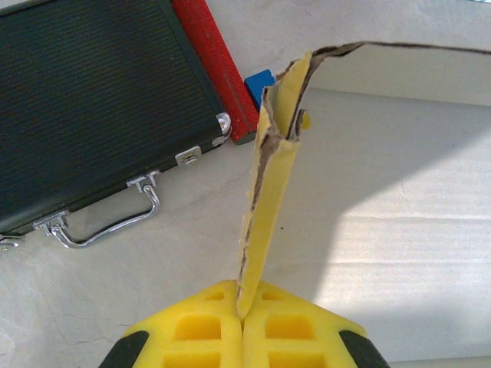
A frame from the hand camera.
[request] Check: the metal handle at (112, 228) lies to the left of the end effector?
[reply] yes
[request] Check: the small blue block at (258, 80) lies to the left of the end effector?
[reply] no
[request] Check: the red strip at (215, 62) lies to the left of the end effector?
[reply] yes
